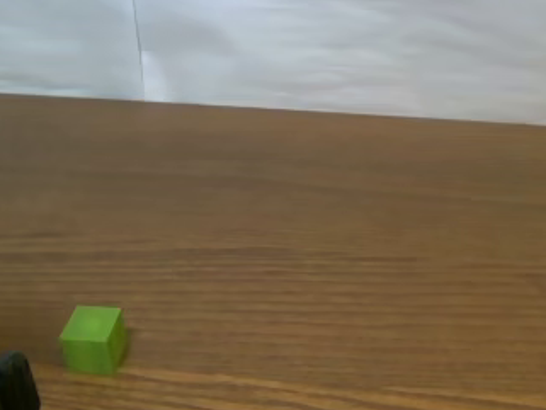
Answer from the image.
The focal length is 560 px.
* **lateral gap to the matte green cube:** 4.6 in left.
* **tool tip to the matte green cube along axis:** 6.2 in.
